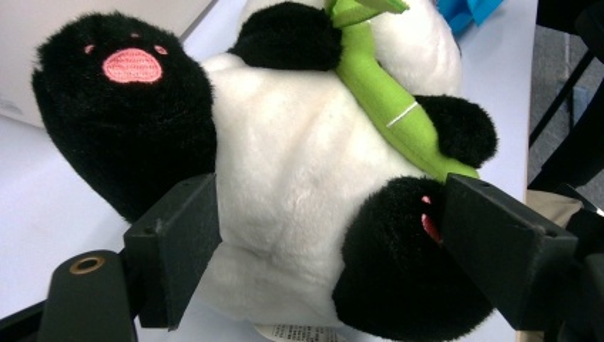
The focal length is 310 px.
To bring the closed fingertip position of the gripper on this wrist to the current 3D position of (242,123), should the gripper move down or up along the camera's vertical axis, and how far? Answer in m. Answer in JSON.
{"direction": "up", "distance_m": 0.024}

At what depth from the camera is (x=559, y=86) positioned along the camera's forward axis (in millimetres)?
1302

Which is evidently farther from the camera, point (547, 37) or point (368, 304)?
point (547, 37)

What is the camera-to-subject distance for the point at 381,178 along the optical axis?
0.357 ft

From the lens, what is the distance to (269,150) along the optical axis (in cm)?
10.5

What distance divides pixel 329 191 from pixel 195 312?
0.121m

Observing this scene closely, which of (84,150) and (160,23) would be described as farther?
(160,23)

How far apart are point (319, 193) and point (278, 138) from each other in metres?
0.023

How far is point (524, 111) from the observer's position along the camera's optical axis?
0.865 ft

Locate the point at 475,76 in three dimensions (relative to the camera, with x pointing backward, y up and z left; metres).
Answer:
(-0.282, 0.087, -0.158)

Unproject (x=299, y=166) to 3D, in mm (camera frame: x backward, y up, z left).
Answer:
(-104, 2, 1)

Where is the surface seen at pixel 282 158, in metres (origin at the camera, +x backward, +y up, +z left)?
(-0.105, 0.004, 0.007)

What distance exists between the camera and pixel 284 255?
108 mm

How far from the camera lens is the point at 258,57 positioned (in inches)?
4.92

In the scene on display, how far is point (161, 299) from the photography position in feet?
0.205

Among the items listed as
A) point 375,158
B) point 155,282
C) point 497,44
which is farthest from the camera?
point 497,44

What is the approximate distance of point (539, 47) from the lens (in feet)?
4.671

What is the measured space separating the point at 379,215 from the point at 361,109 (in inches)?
1.76

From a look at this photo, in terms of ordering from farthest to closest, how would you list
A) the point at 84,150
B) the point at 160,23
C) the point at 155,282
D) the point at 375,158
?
the point at 160,23 → the point at 375,158 → the point at 84,150 → the point at 155,282

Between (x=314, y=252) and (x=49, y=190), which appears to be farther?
(x=49, y=190)

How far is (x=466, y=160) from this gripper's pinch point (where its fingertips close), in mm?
53

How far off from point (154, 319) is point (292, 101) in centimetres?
8.0

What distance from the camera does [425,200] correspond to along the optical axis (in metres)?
0.093

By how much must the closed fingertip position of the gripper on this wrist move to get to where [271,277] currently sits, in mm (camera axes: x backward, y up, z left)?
(-1, -32, 21)

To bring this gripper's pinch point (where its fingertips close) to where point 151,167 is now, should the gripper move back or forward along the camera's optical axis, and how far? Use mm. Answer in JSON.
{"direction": "back", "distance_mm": 29}

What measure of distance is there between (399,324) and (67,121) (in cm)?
11.6

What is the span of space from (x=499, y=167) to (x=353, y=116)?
0.576 feet
